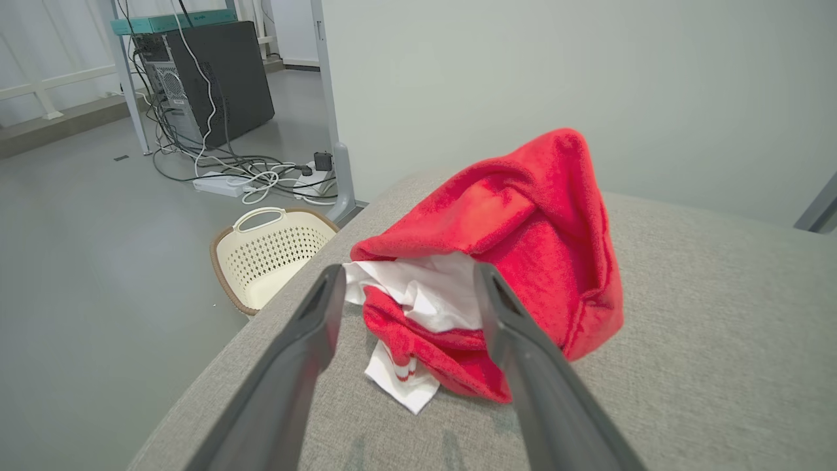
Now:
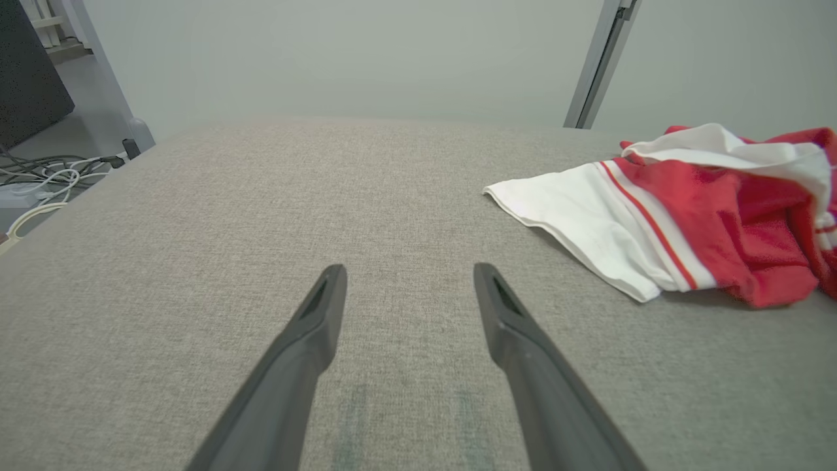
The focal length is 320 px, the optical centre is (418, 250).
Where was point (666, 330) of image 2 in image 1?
out of view
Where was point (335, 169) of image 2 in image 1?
hidden
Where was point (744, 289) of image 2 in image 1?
out of view
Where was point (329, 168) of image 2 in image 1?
hidden
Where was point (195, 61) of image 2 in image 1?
[405, 103]
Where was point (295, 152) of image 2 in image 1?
hidden
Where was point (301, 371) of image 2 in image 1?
on the gripper
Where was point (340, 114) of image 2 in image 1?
hidden
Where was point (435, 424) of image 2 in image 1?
out of view
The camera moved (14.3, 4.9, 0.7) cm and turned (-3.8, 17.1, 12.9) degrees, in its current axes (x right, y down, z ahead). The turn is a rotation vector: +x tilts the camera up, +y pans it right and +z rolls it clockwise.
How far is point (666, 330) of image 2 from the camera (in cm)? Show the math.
In image 1: out of view, so can't triangulate
Estimated depth ≈ 16.8 cm
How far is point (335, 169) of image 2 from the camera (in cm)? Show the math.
In image 1: hidden, so can't triangulate
Estimated depth ≈ 27.9 cm
